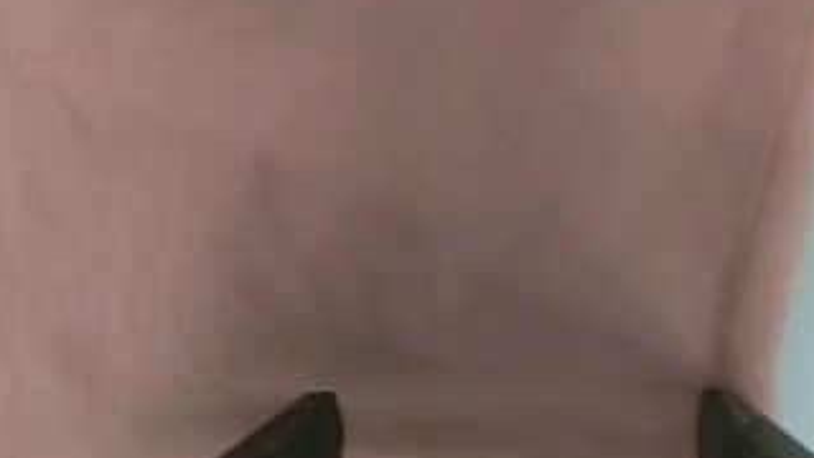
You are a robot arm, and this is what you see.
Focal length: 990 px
Prompt: Side of the cloth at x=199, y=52 with respect to the end effector: left or right? Tell me briefly.
Response: Left!

Prompt: How far forward along the gripper's pointing direction does the cloth sit relative to the gripper's fingertips? Tell me briefly.
Response: 3.6 cm ahead.

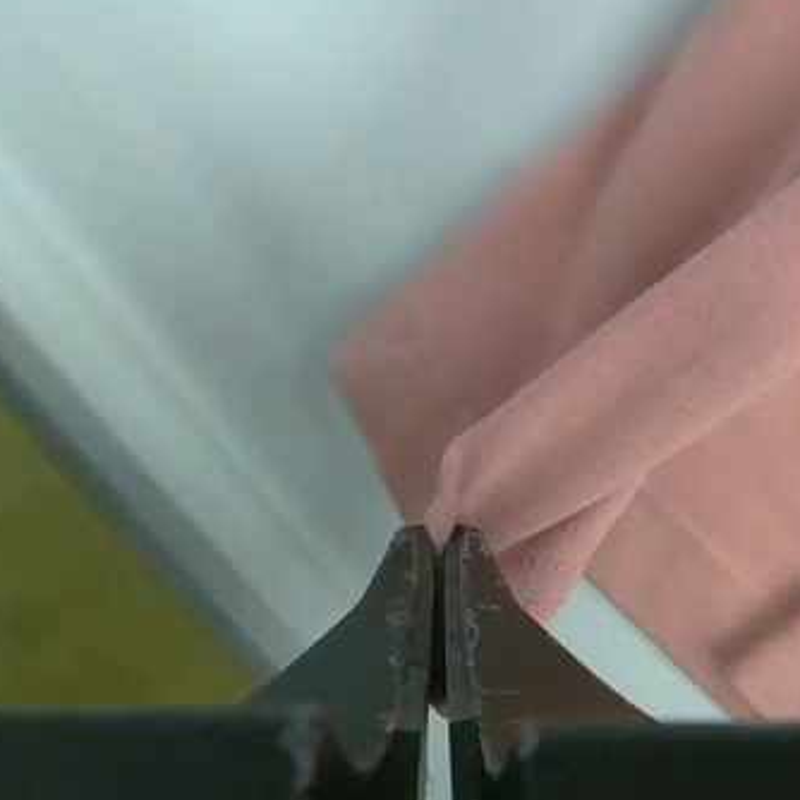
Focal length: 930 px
Prompt: Side of the cloth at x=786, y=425 with respect to the end effector: left or right? Tell me briefly.
Response: Right!

Prompt: How far forward along the gripper's pointing direction does the cloth sit relative to the gripper's fingertips? Tell me briefly.
Response: 3.6 cm ahead.

